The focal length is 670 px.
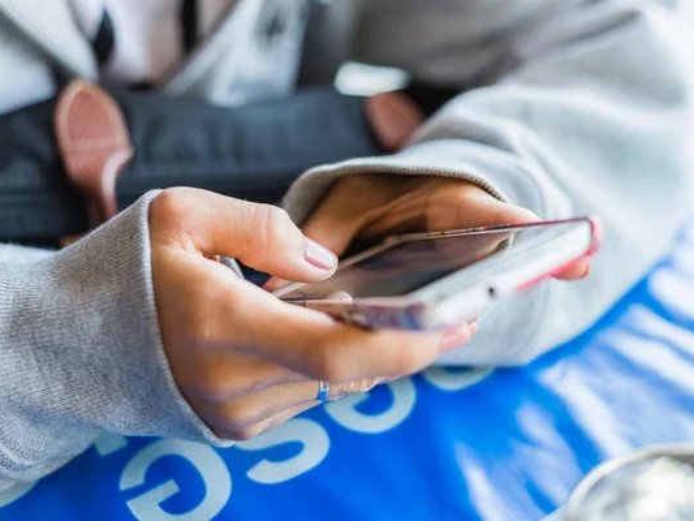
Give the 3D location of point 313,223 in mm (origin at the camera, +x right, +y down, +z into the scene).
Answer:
(-19, -21, 384)

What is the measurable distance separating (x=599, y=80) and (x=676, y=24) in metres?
0.10

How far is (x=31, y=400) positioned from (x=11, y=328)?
1.3 inches

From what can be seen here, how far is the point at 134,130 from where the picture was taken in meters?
0.46

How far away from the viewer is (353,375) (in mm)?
232

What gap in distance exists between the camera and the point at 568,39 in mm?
545

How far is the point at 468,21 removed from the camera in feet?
1.89

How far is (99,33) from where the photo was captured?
0.47 m

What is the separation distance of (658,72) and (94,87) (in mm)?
413

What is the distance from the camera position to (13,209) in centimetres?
41

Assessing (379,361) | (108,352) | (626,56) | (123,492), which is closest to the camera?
(379,361)

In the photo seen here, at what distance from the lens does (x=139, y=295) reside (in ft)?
0.85

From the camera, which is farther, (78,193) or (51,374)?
(78,193)

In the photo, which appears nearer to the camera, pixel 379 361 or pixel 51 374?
pixel 379 361

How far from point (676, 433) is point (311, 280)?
0.83ft

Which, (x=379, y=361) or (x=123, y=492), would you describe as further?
(x=123, y=492)

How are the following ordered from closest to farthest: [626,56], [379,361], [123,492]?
[379,361]
[123,492]
[626,56]

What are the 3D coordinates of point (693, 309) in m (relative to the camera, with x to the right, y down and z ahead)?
(0.26, 0.04, 0.50)

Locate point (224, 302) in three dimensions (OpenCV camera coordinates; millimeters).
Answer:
(-45, 16, 248)

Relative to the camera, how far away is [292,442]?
380 millimetres

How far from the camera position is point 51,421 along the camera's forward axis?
299 millimetres

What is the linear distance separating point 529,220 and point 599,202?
182 millimetres

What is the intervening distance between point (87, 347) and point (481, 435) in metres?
0.23
